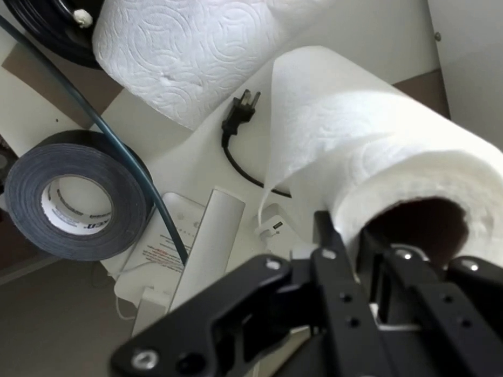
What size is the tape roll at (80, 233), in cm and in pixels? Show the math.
Actual span ≈ 14.6 cm
Edge pixels: (36, 146), (114, 254)
Apparent span = √((114 - 36)² + (254 - 146)²) = 133 px
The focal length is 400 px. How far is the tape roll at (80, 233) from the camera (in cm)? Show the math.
Distance from the camera = focal length × actual span / apparent span = 400 × 14.6 / 133 = 43.9 cm
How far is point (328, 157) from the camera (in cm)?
14.9
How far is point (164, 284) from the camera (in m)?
0.53
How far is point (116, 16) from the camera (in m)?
0.35
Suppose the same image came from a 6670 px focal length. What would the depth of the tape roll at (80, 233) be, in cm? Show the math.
Distance from the camera = focal length × actual span / apparent span = 6670 × 14.6 / 133 = 732.2 cm
